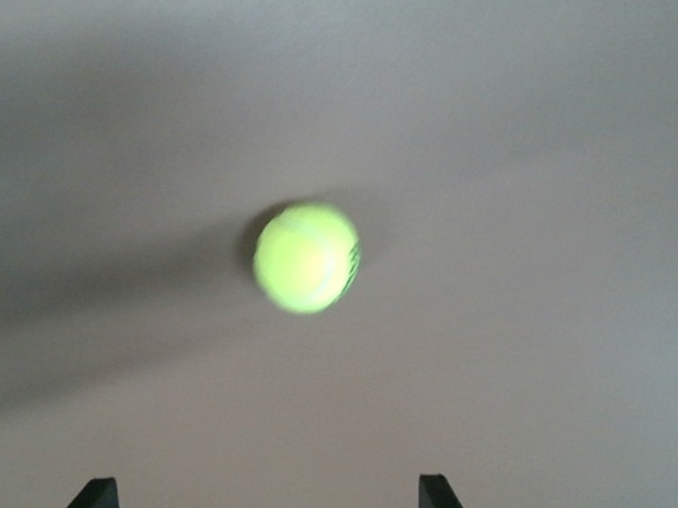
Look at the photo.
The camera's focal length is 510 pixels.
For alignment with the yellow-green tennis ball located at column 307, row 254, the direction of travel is right.
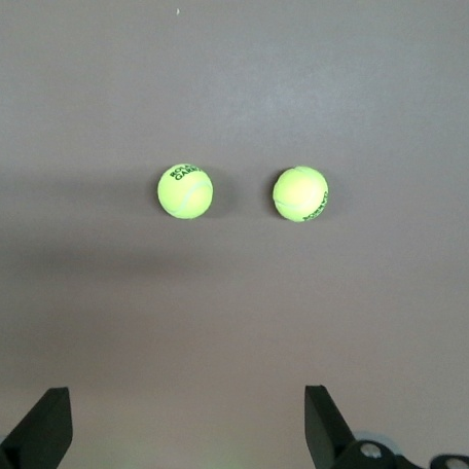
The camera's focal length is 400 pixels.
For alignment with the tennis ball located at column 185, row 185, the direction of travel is left.
